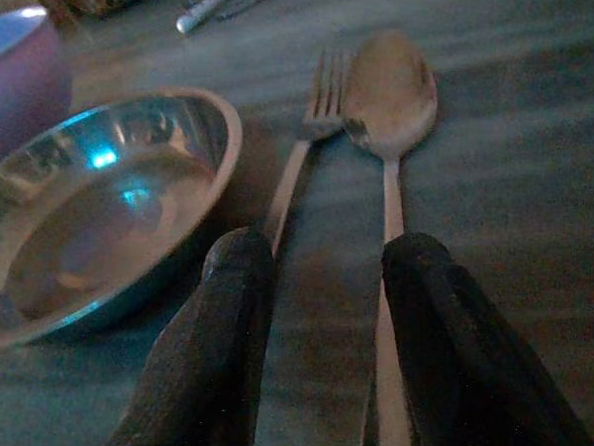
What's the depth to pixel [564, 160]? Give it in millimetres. about 131mm
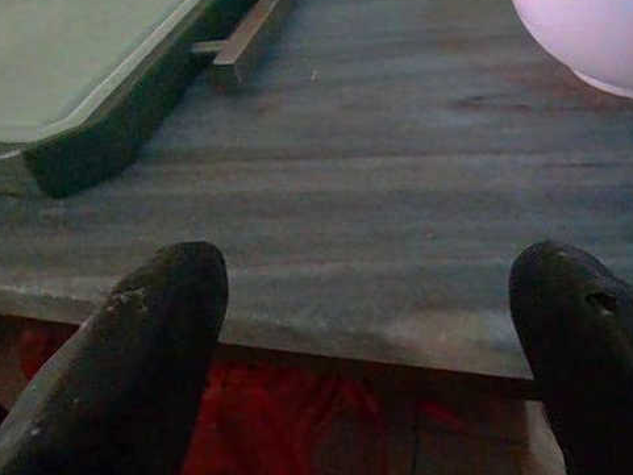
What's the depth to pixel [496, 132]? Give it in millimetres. about 203mm
